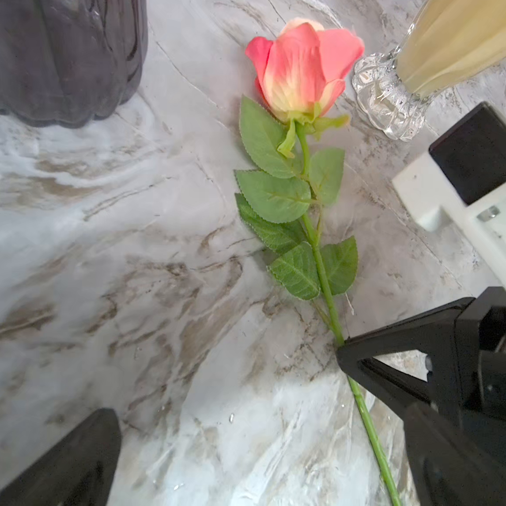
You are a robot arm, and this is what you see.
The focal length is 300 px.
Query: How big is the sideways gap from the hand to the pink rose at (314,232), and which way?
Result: 3.8 centimeters to the right
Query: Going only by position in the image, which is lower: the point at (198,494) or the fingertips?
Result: the point at (198,494)
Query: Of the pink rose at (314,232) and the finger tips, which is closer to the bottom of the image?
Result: the finger tips
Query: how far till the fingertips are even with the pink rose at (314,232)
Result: 13.1 centimeters
